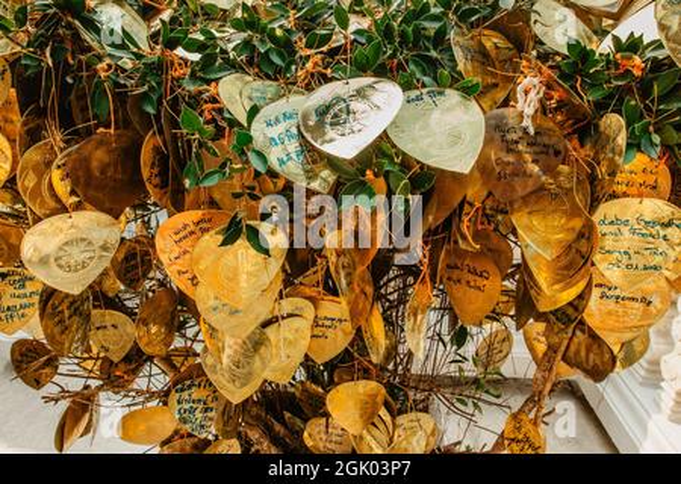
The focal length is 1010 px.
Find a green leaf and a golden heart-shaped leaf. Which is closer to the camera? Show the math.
Green leaf: pixel (100, 100), depth ≈ 98.1 cm
Golden heart-shaped leaf: pixel (350, 114), depth ≈ 87.5 cm
Depths: 87.5 < 98.1
Answer: golden heart-shaped leaf
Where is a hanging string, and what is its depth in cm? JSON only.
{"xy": [528, 100], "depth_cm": 91.8}
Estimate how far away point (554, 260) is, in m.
0.964
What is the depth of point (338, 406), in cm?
114.1
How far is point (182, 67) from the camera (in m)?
0.993
